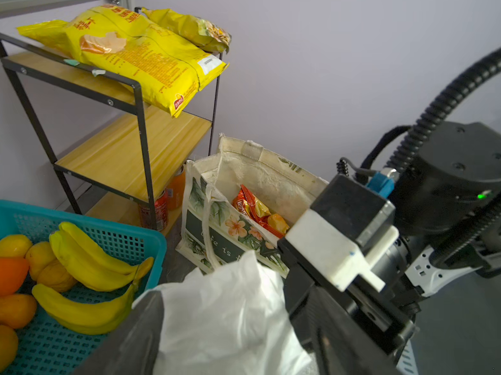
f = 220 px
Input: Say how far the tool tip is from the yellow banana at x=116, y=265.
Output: 0.419 meters
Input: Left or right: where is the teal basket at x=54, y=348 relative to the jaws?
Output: left
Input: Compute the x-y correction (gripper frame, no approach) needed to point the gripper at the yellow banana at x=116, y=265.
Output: 0.226 meters left, 0.245 meters down
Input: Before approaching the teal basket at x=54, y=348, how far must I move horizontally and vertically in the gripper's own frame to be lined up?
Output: 0.293 meters left, 0.308 meters down
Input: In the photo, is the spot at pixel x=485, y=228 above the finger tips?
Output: yes
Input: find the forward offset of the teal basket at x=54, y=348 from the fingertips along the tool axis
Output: 0.145 meters
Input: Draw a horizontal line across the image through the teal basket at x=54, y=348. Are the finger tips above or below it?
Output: above
